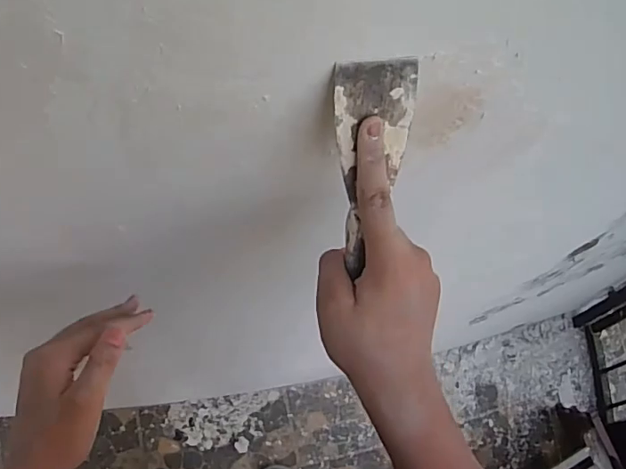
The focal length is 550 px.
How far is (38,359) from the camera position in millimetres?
344

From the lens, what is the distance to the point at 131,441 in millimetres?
1431

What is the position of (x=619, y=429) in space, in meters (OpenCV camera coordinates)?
(0.850, 0.550, 1.263)

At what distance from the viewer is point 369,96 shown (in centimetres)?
30.1

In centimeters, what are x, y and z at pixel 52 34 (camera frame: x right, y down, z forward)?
(-11.5, -8.8, 21.2)

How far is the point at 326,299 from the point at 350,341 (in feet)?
0.101

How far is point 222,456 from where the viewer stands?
4.759 feet

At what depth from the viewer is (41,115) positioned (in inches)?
10.26

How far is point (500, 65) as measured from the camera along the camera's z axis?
0.324 metres

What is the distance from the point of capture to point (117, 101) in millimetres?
267

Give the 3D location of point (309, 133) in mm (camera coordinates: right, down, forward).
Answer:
(-2, -63, 341)

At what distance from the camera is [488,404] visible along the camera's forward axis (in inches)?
65.70

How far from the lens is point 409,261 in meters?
0.333
